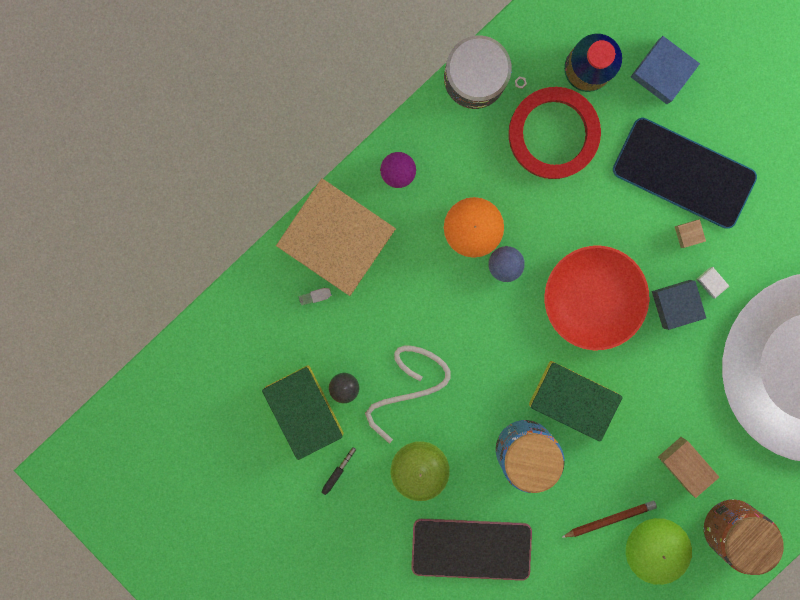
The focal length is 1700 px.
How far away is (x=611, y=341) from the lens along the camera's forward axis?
201.9 centimetres

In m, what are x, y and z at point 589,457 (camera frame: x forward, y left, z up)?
(2.041, -0.227, -0.189)

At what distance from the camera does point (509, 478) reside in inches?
74.51

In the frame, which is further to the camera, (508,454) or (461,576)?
(461,576)

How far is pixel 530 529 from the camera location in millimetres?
2035

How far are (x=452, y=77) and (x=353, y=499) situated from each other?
1.699 ft

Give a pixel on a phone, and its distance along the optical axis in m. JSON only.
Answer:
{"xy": [471, 549], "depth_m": 2.035}

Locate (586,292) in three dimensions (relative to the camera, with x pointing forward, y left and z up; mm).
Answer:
(2032, -222, 9)

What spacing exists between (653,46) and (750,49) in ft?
0.39

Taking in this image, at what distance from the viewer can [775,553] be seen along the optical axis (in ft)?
6.25

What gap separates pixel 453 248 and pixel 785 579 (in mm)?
1286

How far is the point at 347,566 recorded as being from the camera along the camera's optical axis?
2.04 metres

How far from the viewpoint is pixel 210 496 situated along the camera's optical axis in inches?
80.41

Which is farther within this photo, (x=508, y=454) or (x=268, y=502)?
(x=268, y=502)

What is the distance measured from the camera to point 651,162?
2024 mm

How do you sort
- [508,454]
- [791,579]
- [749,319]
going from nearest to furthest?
[508,454] → [749,319] → [791,579]

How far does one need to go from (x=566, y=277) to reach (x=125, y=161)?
1176 mm

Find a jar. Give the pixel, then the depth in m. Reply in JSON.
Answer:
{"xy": [743, 537], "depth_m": 1.905}

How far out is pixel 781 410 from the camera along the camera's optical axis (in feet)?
6.68
